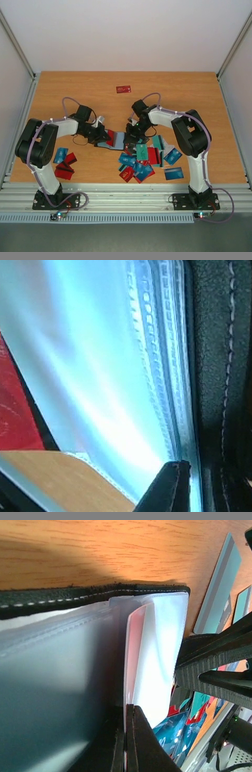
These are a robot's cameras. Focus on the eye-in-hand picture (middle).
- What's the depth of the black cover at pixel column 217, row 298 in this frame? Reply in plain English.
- From the viewpoint of this photo, the black cover at pixel column 217, row 298 is 6.1 cm away.
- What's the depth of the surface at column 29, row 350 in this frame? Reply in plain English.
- From the viewpoint of this photo, the surface at column 29, row 350 is 11.3 cm away.
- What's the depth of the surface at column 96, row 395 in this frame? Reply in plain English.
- From the viewpoint of this photo, the surface at column 96, row 395 is 10.7 cm away.
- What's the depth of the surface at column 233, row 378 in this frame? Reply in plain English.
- From the viewpoint of this photo, the surface at column 233, row 378 is 7.1 cm away.
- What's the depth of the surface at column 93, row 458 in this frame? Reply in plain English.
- From the viewpoint of this photo, the surface at column 93, row 458 is 13.8 cm away.
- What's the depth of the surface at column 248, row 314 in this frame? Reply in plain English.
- From the viewpoint of this photo, the surface at column 248, row 314 is 6.0 cm away.
